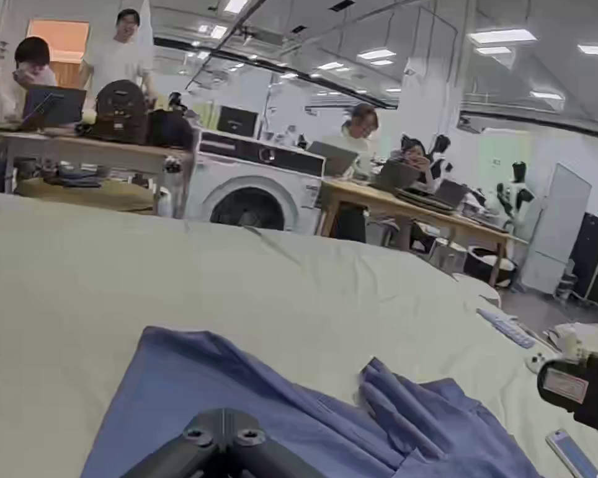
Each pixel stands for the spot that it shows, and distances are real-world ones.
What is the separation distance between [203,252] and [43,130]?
37.90 inches

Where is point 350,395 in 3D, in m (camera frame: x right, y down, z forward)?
(0.077, 0.209, 0.450)

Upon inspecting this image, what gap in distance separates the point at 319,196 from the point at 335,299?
0.954 metres

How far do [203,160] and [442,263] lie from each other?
2.345 metres

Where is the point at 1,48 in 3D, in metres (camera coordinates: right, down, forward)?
(-4.624, -3.311, 3.800)

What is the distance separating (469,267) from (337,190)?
3.230 meters

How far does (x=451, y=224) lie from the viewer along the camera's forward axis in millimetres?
1971

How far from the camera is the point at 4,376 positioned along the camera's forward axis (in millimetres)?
258

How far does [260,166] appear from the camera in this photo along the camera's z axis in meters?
1.490

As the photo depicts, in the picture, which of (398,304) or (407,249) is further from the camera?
(407,249)

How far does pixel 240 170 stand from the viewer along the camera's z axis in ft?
4.802

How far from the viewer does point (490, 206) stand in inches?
171.61

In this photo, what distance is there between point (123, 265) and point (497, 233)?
223.4 centimetres

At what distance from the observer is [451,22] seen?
6.051m

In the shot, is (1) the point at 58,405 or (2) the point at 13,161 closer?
(1) the point at 58,405

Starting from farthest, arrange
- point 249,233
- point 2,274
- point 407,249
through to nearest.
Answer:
point 407,249 > point 249,233 > point 2,274

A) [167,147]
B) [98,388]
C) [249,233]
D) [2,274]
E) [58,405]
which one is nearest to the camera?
[58,405]

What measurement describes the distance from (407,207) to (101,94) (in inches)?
60.31

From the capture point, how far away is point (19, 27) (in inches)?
153.53

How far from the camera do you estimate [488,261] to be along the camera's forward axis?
13.548ft

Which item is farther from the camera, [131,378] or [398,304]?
[398,304]

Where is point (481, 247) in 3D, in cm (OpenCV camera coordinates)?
(240.8, 8.8, 434.1)

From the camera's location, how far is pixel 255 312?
0.600m
